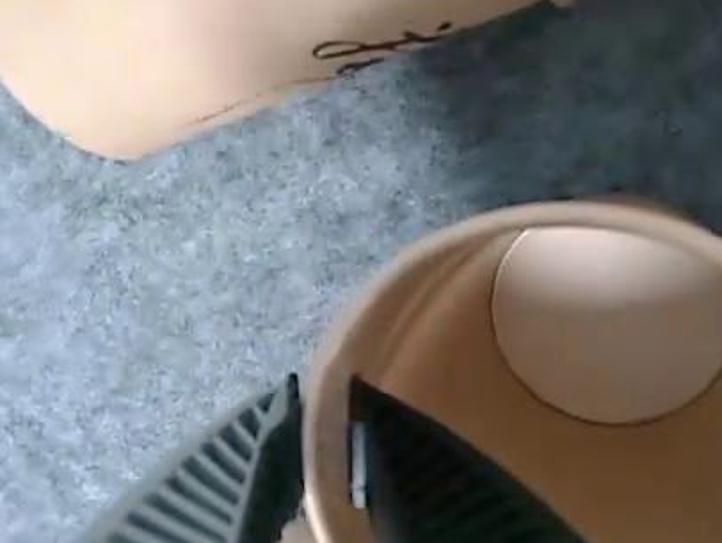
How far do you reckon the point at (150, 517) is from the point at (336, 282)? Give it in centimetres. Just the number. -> 7.4
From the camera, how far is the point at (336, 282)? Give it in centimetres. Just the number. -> 16.2
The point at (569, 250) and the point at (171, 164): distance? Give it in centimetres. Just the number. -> 8.0
